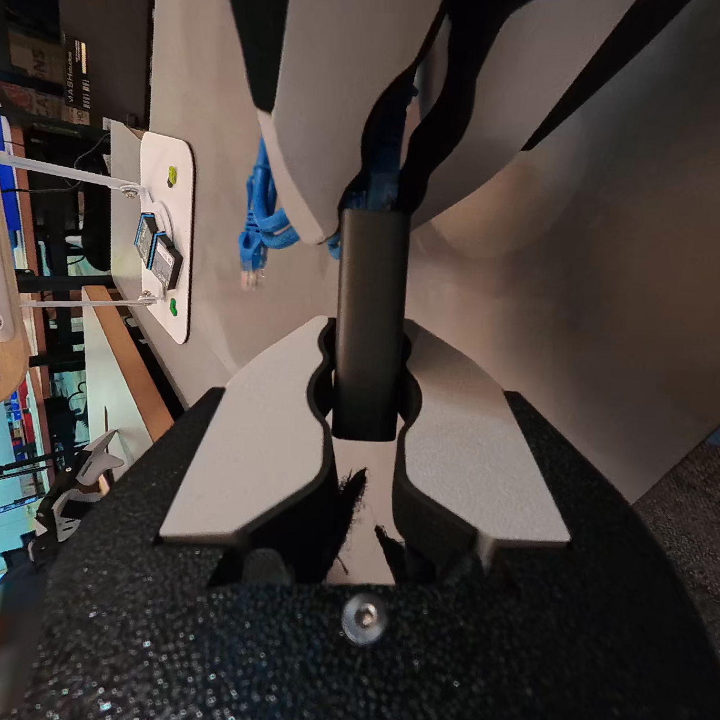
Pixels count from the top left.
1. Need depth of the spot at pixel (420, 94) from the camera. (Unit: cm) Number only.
12.7
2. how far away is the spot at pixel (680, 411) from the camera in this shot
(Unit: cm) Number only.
13.2
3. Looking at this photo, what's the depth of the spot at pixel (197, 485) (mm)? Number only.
71
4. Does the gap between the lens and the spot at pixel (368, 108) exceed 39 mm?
Yep
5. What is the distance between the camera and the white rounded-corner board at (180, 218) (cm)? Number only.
41.4
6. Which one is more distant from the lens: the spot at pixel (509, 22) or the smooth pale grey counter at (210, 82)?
smooth pale grey counter at (210, 82)
